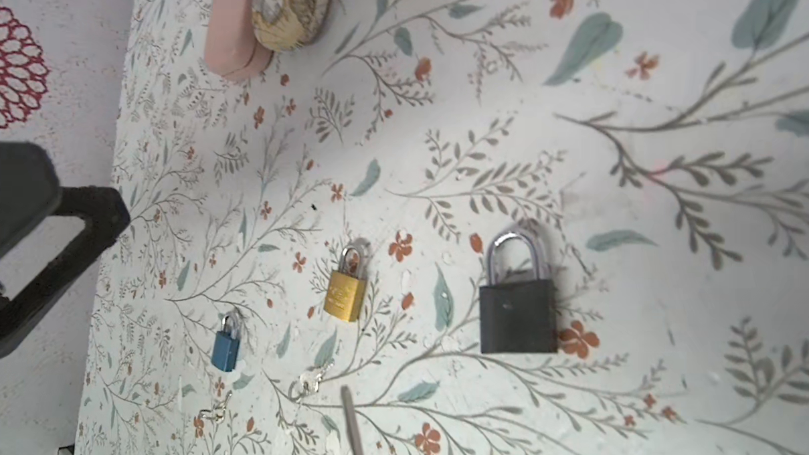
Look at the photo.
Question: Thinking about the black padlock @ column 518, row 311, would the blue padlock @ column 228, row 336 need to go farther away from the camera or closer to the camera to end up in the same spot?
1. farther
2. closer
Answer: 2

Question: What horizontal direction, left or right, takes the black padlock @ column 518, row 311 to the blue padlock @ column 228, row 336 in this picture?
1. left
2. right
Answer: 1

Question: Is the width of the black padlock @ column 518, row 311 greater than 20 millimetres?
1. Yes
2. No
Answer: 1

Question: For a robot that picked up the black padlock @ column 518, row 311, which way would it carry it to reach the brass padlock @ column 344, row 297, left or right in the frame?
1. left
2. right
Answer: 1

